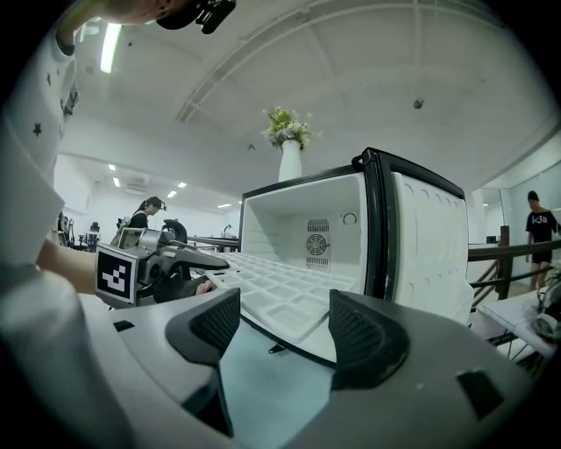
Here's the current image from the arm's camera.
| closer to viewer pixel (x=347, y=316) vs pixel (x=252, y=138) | pixel (x=347, y=316) |
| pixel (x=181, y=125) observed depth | 193.5 centimetres |
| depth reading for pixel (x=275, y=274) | 14.4 centimetres |
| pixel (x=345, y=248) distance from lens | 40.7 centimetres |
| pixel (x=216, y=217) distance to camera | 433.2 centimetres |
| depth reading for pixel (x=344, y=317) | 6.7 centimetres |
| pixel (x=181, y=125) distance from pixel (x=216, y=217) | 296.8 centimetres |
